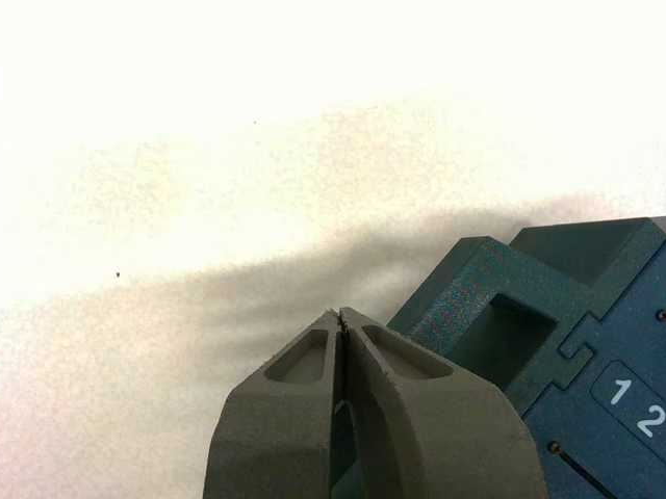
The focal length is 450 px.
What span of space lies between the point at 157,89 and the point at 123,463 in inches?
6.94

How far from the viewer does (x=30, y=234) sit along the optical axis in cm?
19.9

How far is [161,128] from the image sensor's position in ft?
0.677

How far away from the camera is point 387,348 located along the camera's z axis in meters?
0.108

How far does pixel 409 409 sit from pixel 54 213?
0.630ft

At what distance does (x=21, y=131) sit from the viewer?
0.649 ft

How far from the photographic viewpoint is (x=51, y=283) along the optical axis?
0.200 m

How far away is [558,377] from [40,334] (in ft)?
0.697

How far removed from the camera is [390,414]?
0.087 m

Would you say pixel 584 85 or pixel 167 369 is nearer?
pixel 167 369

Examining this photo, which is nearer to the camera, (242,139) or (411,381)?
(411,381)

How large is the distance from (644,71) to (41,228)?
31.0 cm

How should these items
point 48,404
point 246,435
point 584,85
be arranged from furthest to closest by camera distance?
point 584,85
point 48,404
point 246,435

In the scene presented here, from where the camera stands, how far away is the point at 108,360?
20.4 cm

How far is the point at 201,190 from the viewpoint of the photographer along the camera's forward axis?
0.686 feet

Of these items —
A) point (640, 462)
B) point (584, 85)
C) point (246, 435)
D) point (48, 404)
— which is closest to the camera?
point (246, 435)

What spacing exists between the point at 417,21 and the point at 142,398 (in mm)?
226

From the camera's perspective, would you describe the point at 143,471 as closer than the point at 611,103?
Yes

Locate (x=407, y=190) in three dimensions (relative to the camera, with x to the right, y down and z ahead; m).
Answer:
(0.036, -0.029, 0.223)

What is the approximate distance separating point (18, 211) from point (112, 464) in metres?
0.126

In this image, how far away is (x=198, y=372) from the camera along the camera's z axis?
20.9 centimetres

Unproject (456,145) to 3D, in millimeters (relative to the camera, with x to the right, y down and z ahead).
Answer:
(61, -52, 226)

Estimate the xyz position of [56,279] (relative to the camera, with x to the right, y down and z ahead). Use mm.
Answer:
(-127, 14, 200)
